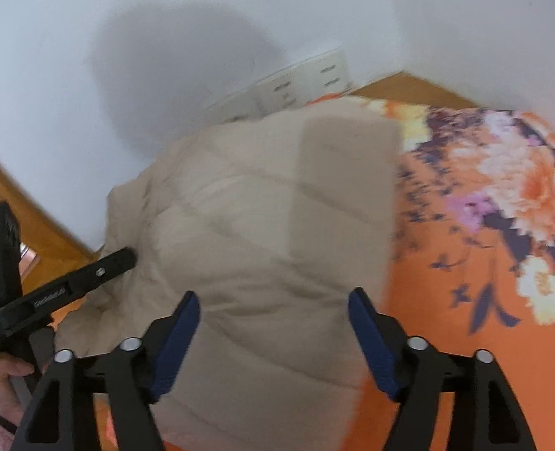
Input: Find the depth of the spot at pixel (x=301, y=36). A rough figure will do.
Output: 324 millimeters.
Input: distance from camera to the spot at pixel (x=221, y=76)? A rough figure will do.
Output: 330 millimeters.
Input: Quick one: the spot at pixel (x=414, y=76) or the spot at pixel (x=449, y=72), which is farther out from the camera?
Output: The spot at pixel (x=414, y=76).
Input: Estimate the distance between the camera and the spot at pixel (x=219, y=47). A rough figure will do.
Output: 302 millimeters.
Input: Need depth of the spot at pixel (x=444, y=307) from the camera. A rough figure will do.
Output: 177 millimeters.
